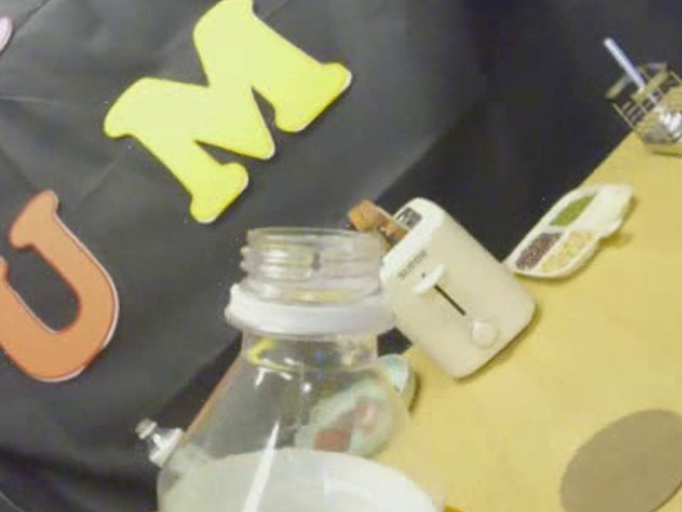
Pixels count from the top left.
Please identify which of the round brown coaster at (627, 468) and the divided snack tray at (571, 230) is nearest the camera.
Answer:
the round brown coaster
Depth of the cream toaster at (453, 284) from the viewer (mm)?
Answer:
around 524 millimeters
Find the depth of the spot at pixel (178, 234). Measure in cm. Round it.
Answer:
around 84 centimeters
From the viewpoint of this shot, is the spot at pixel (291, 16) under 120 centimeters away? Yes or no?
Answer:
yes
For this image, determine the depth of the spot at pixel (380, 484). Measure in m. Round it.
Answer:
around 0.09 meters
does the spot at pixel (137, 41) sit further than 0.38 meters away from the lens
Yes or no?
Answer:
yes
